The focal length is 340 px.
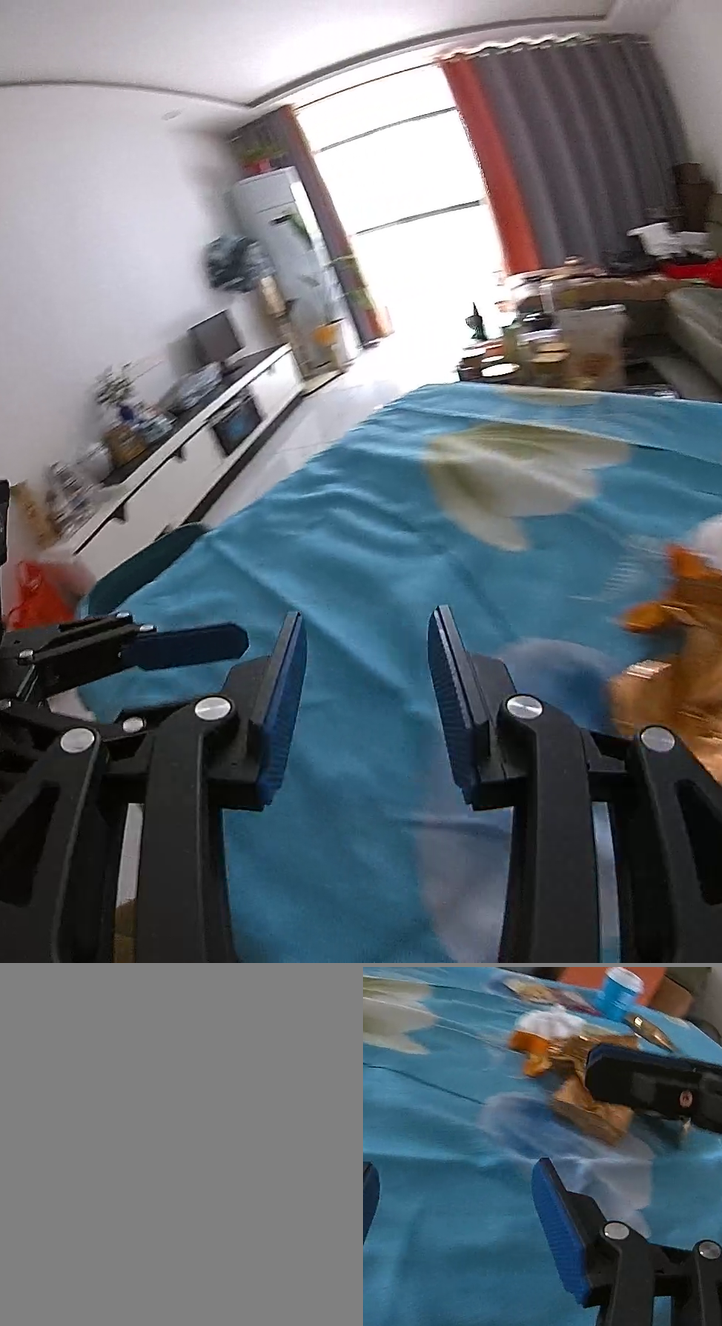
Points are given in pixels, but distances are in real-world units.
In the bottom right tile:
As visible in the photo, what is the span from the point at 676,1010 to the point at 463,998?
131.7 centimetres

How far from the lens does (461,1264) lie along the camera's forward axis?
0.497 feet

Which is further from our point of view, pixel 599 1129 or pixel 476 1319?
pixel 599 1129

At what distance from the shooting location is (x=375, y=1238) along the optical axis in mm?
138

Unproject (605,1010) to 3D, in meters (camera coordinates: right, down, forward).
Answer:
(0.106, -0.202, 0.489)

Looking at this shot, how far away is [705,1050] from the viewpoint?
0.61 metres

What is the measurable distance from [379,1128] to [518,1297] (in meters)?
0.12

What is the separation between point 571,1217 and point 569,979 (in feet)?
4.94

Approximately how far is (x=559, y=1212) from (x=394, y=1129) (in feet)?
0.42

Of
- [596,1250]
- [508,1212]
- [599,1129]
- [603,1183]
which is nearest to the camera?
[596,1250]

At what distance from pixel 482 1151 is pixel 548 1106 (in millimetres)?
83

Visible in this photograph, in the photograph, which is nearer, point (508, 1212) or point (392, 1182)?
point (392, 1182)

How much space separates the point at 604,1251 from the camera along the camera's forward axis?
0.08 metres

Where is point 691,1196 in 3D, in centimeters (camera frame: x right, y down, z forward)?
(13.1, 4.8, 27.1)

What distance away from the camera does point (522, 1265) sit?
0.547 feet

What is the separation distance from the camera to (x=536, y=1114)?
0.25 metres

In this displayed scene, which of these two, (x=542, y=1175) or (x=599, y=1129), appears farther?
(x=599, y=1129)

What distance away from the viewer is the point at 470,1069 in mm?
257

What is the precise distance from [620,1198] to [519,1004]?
273 millimetres

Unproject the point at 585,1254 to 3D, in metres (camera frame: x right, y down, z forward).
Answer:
(0.012, 0.027, 0.082)

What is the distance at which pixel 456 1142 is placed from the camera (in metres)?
0.20

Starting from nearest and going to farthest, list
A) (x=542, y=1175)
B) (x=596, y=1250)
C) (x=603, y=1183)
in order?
(x=596, y=1250) < (x=542, y=1175) < (x=603, y=1183)

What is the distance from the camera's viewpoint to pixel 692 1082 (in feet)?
0.40
